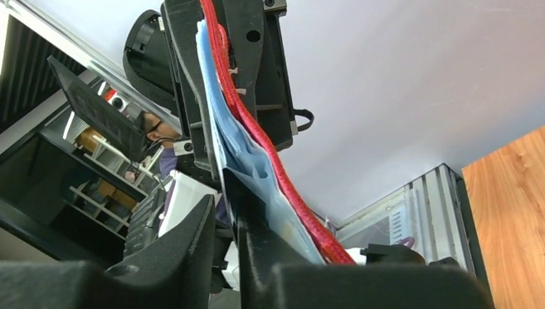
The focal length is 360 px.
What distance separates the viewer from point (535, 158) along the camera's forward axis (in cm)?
54.9

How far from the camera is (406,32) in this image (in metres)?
0.568

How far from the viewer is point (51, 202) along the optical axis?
4.041m

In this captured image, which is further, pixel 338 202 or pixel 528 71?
pixel 338 202

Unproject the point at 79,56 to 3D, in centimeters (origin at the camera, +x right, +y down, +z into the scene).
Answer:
(-39.4, -20.1, 69.4)

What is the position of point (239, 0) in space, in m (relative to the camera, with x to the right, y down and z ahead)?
(-0.018, -0.084, 0.195)

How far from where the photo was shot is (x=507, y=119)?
615 millimetres

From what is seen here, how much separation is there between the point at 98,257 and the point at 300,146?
3956 millimetres

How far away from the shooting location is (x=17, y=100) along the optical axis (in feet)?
12.168

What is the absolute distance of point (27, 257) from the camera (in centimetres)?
356.0

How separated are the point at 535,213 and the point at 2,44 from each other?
365.5 cm

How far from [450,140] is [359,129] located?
157mm

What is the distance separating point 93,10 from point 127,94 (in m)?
0.169

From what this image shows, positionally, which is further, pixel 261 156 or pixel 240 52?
pixel 240 52

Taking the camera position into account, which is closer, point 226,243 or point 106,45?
point 226,243

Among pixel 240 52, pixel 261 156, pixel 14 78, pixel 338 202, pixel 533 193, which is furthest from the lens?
pixel 14 78

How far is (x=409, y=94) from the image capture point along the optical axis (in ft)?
2.067

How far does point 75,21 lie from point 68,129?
4.086 meters

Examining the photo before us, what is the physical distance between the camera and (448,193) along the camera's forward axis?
644mm

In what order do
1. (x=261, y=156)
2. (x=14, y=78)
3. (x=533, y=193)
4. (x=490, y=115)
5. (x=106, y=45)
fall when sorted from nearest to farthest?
(x=261, y=156) < (x=533, y=193) < (x=490, y=115) < (x=106, y=45) < (x=14, y=78)

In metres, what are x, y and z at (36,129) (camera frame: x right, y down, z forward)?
(-2.841, -0.297, 4.055)

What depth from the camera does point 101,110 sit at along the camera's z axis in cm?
63.4

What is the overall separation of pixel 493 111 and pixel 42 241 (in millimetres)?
4161
